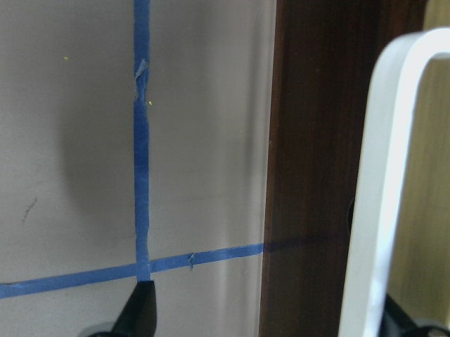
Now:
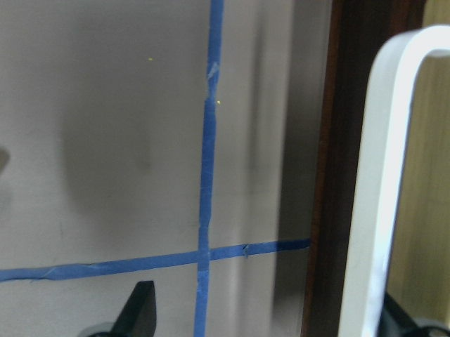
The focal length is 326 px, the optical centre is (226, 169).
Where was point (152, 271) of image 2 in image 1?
[85, 287]
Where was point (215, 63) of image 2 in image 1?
[143, 60]
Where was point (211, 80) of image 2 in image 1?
[139, 79]
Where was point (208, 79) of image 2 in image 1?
[136, 78]
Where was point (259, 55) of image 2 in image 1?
[195, 49]
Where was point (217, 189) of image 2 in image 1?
[154, 197]
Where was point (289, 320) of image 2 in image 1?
[245, 327]
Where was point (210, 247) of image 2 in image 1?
[150, 258]
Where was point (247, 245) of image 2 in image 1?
[192, 254]
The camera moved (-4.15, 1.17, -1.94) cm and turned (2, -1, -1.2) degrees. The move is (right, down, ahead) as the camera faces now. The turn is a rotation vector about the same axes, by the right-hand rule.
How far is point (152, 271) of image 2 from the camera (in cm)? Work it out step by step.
Match in image 1: (85, 287)
Lens distortion: small
With the camera's turn undone = (85, 287) rotated by (-2, 1, 1.2) degrees = (87, 296)
Disparity in x = 87 - 152 = -65 px
Pixels from centre = 87 - 226 = -139 px
Depth = (focal length × move right - pixels from centre × move ahead) / disparity = (326 × (-4.15) - (-139) × (-1.94)) / (-65) = (-1352.9 - 269.66) / (-65) = -1622.56 / (-65) = 25.0 cm
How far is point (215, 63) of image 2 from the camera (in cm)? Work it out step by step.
Match in image 1: (143, 60)
Lens distortion: small
With the camera's turn undone = (143, 60) rotated by (-2, 1, 1.2) degrees = (152, 71)
Disparity in x = 152 - 215 = -63 px
Pixels from centre = 152 - 226 = -74 px
Depth = (focal length × move right - pixels from centre × move ahead) / disparity = (326 × (-4.15) - (-74) × (-1.94)) / (-63) = (-1352.9 - 143.56) / (-63) = -1496.46 / (-63) = 23.8 cm
